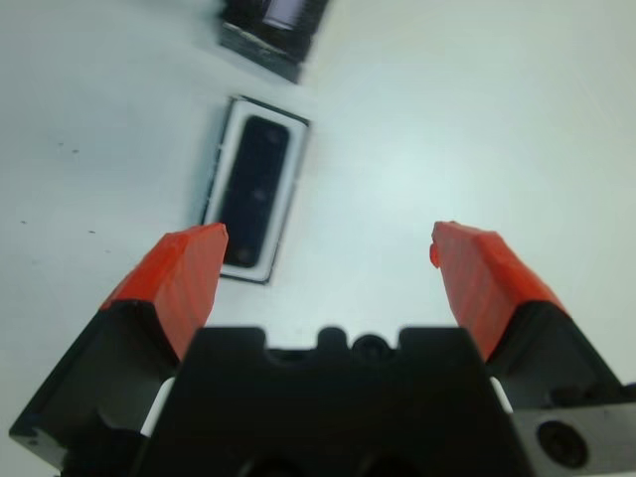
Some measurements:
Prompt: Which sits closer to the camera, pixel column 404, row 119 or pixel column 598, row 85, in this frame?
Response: Between pixel column 404, row 119 and pixel column 598, row 85, the lens is nearest to pixel column 404, row 119.

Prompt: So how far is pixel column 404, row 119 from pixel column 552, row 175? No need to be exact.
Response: The Euclidean distance from pixel column 404, row 119 to pixel column 552, row 175 measures 16 cm.

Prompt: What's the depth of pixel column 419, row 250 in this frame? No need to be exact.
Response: The z-distance from the camera to pixel column 419, row 250 is 24 cm.

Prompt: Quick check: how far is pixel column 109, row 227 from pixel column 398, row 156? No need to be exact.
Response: In the real scene, pixel column 109, row 227 and pixel column 398, row 156 are separated by 20 cm, point to point.

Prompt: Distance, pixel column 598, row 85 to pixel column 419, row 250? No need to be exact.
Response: The actual distance between pixel column 598, row 85 and pixel column 419, row 250 is close to 23 cm.

